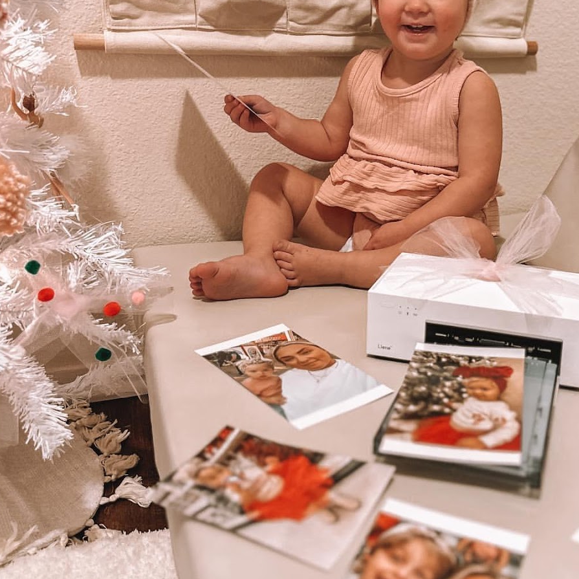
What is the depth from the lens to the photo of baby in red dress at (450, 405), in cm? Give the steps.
Opposite edges: (377, 438), (522, 438)
True span across the view ~ 15.4 cm
Apparent span = 522 - 377 = 145 px
Focal length ~ 750 px
Depth = focal length * true span / apparent span = 750 * 15.4 / 145 = 79.7 cm
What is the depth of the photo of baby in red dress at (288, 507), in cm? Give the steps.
Opposite edges: (190, 459), (364, 524)
True span across the view ~ 17.3 cm
Apparent span = sqrt((364 - 190)**2 + (524 - 459)**2) = 186 px
Depth = focal length * true span / apparent span = 750 * 17.3 / 186 = 69.8 cm
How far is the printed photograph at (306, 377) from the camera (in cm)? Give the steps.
Opposite edges: (196, 351), (391, 392)
True span across the view ~ 24.3 cm
Apparent span = sqrt((391 - 196)**2 + (392 - 351)**2) = 199 px
Depth = focal length * true span / apparent span = 750 * 24.3 / 199 = 91.6 cm
